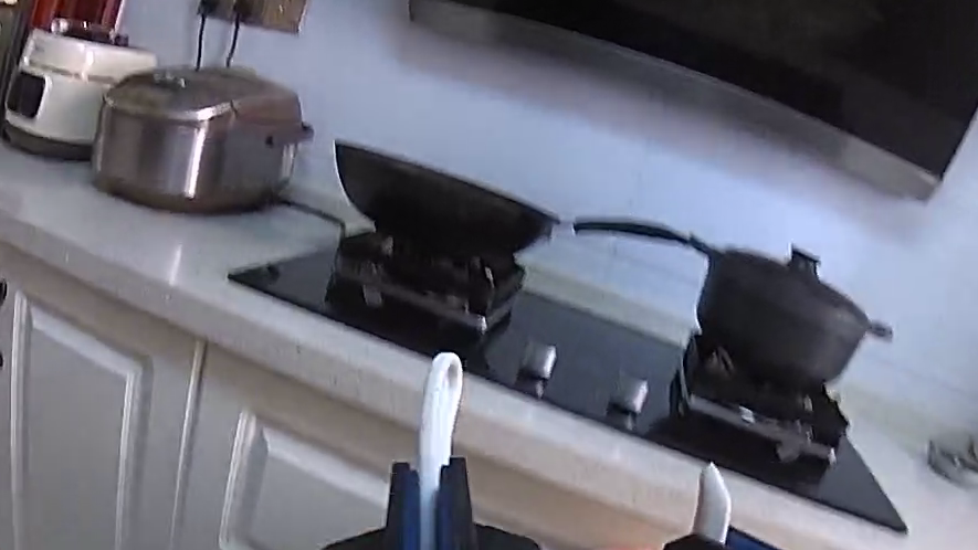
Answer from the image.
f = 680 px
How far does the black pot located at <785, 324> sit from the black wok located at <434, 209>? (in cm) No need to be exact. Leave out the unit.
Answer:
43
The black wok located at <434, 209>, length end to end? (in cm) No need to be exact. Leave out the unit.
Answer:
25
